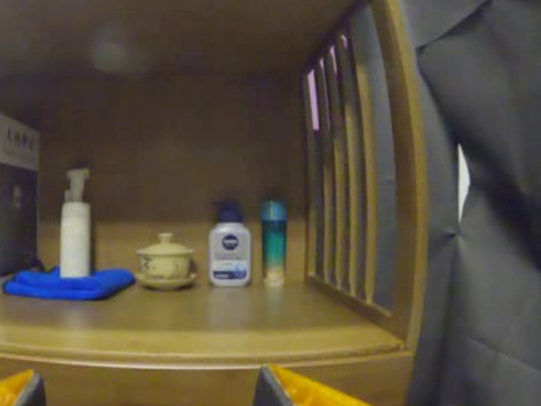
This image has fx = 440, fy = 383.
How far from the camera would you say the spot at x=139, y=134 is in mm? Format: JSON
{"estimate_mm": 646}
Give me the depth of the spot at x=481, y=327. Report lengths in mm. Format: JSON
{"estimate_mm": 858}
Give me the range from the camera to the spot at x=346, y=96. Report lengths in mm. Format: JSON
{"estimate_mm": 487}
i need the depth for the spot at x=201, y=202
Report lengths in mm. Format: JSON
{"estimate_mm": 659}
